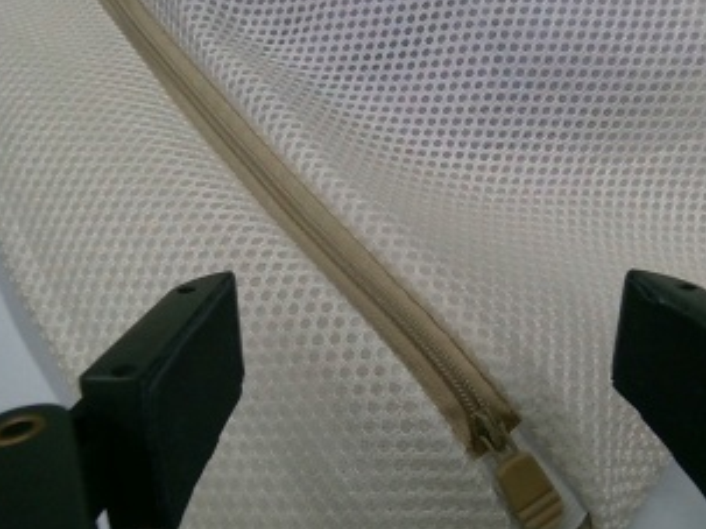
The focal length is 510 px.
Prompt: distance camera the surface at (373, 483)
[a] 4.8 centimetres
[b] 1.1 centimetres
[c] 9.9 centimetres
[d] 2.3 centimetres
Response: [c]

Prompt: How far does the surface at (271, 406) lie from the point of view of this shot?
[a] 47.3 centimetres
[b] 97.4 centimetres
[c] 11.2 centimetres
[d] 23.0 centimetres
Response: [c]

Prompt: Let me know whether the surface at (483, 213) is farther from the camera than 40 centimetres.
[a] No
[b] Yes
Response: [a]

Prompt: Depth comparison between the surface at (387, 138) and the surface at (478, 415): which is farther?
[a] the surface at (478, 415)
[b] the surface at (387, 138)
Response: [b]

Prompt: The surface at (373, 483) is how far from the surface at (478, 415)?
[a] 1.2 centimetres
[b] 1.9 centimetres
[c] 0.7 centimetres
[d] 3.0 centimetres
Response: [d]

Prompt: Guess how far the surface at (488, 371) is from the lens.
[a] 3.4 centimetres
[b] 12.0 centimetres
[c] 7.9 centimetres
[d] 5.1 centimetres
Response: [b]

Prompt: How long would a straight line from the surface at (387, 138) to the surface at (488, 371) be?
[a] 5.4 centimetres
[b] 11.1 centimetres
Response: [b]

